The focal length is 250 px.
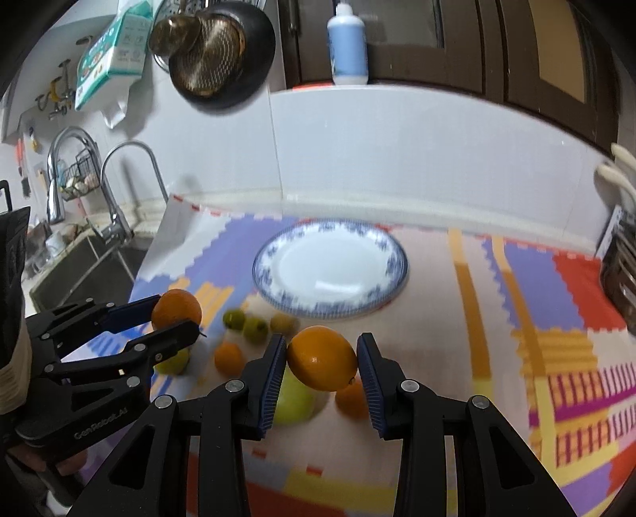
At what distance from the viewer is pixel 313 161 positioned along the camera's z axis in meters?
0.391

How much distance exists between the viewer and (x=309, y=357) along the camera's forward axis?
0.347ft

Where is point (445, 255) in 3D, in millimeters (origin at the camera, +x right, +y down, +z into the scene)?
(195, -28, 349)

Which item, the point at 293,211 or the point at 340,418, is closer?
the point at 340,418

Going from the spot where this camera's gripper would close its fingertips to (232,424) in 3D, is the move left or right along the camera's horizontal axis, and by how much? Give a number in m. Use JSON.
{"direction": "left", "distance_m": 0.027}

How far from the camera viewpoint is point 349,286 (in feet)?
1.026

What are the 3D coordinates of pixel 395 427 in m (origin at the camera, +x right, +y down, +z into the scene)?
(0.022, 0.046, 0.060)

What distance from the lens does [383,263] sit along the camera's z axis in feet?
1.108

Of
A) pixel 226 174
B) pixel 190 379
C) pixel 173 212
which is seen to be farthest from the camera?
pixel 226 174

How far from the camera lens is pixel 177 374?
8.86 inches

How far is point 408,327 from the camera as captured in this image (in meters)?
0.259

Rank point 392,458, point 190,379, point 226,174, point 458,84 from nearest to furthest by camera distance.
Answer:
point 392,458
point 190,379
point 458,84
point 226,174

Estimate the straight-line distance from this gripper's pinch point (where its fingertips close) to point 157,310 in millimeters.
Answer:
115

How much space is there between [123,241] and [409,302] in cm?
73.4

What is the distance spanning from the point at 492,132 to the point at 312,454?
472 millimetres

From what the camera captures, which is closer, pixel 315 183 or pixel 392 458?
pixel 392 458

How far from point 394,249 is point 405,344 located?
0.156 metres

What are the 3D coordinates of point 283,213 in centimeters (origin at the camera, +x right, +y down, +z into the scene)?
(-7.4, -11.6, 45.7)

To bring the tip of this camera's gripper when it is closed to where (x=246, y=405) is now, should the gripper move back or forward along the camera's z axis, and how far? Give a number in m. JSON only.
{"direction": "back", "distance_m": 0.059}

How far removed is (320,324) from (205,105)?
1.390 ft

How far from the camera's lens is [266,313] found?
29.1 cm

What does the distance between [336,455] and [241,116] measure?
0.500 metres

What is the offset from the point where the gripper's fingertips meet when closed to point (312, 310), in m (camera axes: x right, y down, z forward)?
(-0.011, 0.005, 0.148)

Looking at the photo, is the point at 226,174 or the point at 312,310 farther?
the point at 226,174

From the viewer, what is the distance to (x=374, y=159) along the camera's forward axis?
36.1cm

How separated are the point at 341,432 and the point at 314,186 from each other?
38.2cm

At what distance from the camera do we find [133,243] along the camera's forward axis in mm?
521
